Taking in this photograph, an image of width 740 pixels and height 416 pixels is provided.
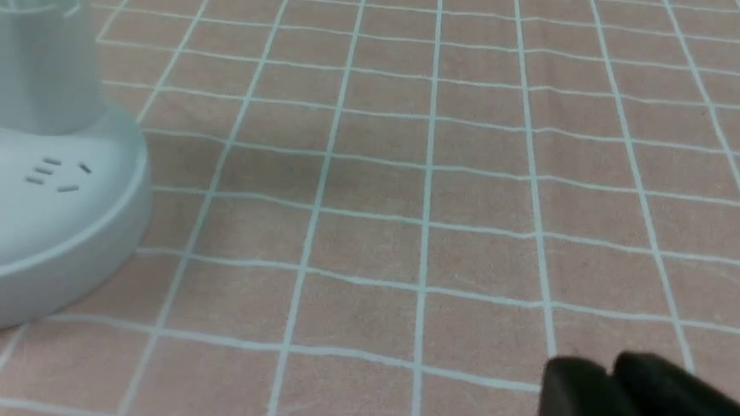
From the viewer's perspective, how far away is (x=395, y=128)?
39.4cm

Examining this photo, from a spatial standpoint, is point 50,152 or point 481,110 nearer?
point 50,152

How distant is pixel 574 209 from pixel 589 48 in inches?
6.11

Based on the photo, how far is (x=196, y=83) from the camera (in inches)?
16.18

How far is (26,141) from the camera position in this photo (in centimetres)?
30.9

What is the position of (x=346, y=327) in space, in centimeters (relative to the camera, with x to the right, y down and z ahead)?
(-0.9, 4.6, 29.3)

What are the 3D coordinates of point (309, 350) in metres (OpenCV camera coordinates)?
(-0.022, 0.052, 0.283)

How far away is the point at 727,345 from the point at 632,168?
0.108m

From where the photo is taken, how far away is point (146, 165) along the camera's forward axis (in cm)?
31.7

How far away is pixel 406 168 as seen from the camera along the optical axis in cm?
37.0

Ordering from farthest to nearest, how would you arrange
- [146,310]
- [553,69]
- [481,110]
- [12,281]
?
[553,69]
[481,110]
[146,310]
[12,281]

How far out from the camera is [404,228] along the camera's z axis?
33.8 cm

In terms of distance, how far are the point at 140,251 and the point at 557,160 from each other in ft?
0.666

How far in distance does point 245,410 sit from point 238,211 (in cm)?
10.3

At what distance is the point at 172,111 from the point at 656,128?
0.250 metres

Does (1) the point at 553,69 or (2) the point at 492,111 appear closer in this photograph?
(2) the point at 492,111

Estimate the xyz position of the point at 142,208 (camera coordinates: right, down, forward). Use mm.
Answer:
(-93, 0, 312)

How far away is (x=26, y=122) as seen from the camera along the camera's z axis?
1.019 feet

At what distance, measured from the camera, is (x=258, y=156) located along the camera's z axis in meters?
0.368

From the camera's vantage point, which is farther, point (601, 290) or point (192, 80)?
point (192, 80)

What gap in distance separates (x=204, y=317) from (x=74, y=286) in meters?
0.050

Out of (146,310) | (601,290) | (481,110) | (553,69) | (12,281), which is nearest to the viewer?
(12,281)

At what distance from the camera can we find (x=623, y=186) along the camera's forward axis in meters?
0.373
